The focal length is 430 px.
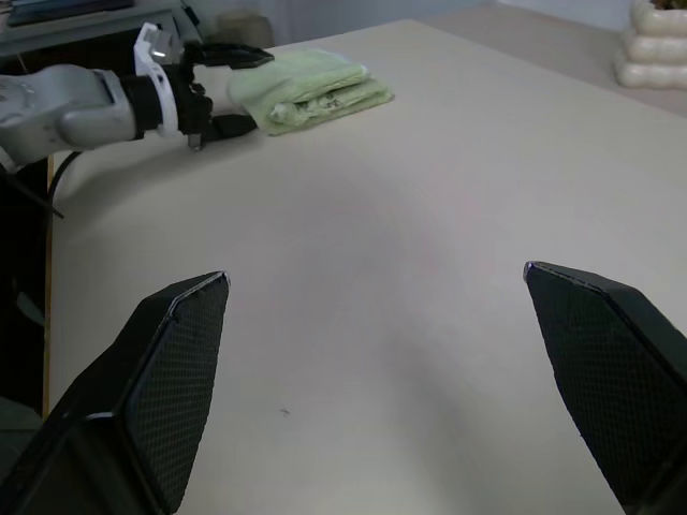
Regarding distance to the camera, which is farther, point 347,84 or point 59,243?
point 347,84

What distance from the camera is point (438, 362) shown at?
0.756 ft

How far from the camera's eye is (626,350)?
0.067m

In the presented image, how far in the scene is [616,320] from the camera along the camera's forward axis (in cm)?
6.9

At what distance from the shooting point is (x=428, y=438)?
0.659 ft

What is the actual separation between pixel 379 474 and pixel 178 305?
0.517 ft

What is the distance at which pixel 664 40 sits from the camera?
455 millimetres

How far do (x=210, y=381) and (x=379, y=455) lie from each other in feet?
0.462

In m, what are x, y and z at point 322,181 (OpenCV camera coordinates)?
(-0.016, -0.066, 0.377)

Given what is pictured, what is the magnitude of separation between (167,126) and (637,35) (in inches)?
20.06

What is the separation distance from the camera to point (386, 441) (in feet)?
0.666

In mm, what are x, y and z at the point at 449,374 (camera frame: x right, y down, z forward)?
(57, 63, 224)

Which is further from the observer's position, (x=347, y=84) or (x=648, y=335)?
(x=347, y=84)

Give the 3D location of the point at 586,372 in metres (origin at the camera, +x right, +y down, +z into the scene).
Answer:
(0.045, 0.021, 0.077)

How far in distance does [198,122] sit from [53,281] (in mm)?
184

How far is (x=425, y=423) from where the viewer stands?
0.677 ft

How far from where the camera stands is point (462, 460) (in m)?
0.191

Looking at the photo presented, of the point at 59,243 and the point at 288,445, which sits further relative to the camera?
the point at 59,243

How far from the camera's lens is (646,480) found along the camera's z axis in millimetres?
63

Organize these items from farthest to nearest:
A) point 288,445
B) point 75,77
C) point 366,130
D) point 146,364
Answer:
point 366,130, point 75,77, point 288,445, point 146,364

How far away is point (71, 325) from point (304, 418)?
181 mm

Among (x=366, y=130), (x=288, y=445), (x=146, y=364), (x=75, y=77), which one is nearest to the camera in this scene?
(x=146, y=364)

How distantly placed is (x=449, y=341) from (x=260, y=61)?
0.318 meters
